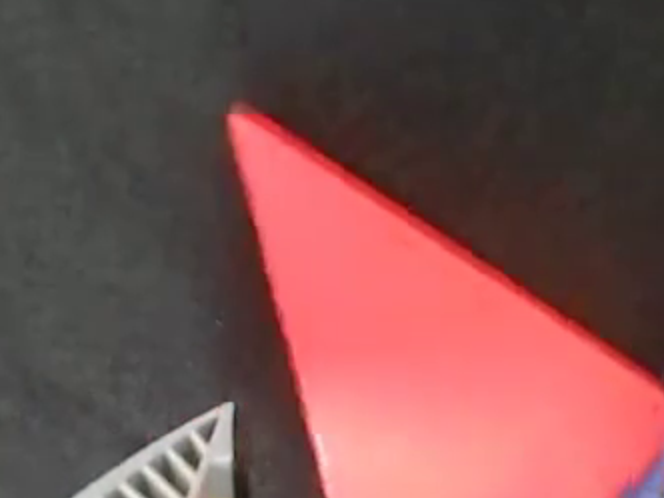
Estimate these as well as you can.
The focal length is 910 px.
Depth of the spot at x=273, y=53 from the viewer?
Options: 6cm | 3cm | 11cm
11cm
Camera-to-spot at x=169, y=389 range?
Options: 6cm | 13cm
13cm
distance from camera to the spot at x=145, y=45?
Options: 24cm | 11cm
11cm
